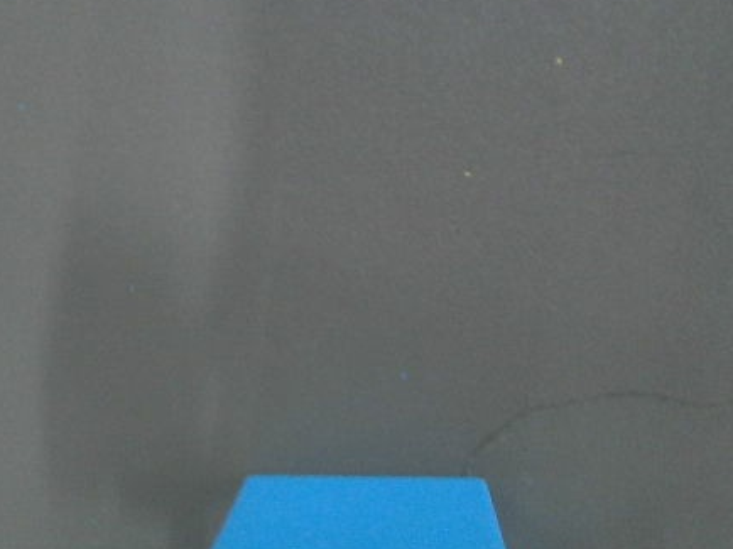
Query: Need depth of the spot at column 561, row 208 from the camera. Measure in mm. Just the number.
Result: 161
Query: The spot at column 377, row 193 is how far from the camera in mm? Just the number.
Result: 161
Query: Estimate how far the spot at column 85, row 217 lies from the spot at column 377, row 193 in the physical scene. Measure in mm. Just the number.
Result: 62
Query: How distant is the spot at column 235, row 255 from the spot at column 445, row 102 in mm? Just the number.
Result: 54
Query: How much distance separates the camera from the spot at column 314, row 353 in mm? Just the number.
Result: 167
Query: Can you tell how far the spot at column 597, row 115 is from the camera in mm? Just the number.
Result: 158
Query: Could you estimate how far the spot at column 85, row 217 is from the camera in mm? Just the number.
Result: 164
